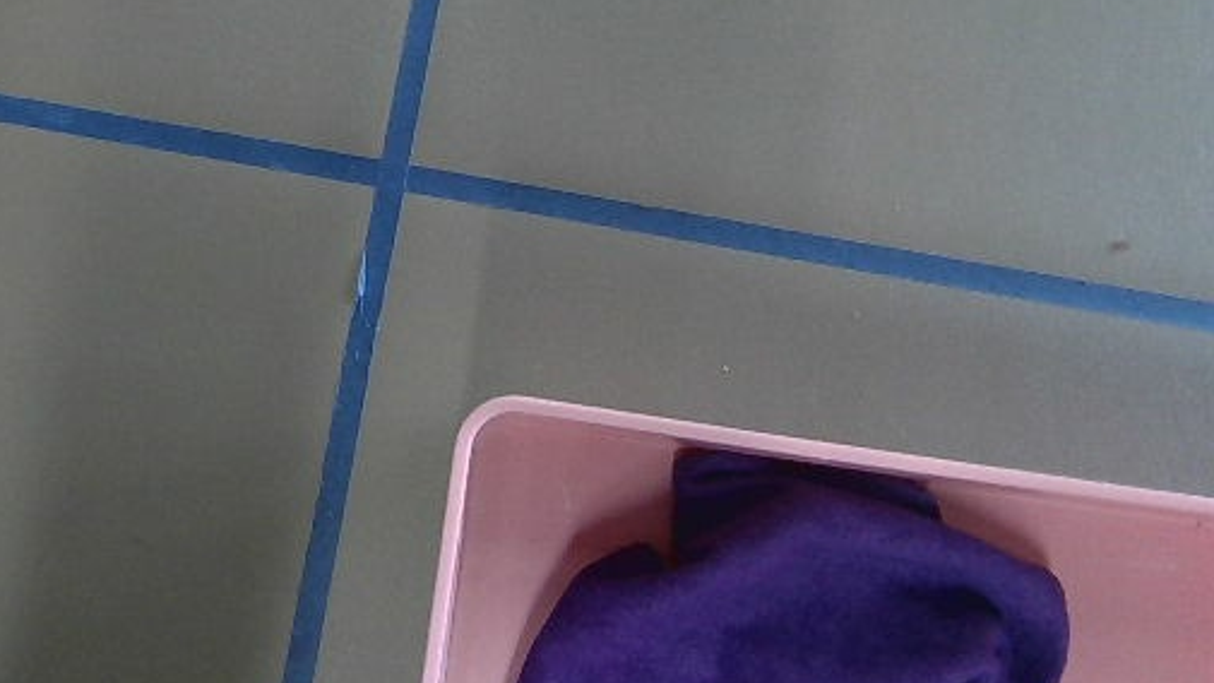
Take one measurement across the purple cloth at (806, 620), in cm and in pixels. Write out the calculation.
Actual size ≈ 17.1 cm
Edges: (549, 620), (1066, 620)
Size in pixels = 1066 − 549 = 517 px
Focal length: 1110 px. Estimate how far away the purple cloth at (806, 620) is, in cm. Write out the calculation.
Distance from the camera = focal length × actual size ÷ size in pixels = 1110 × 17.1 ÷ 517 = 36.7 cm
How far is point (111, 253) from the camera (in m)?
0.398
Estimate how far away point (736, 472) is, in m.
0.375
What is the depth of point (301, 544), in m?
0.387
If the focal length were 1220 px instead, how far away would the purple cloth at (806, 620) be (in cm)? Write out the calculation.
Distance from the camera = focal length × actual size ÷ size in pixels = 1220 × 17.1 ÷ 517 = 40.4 cm
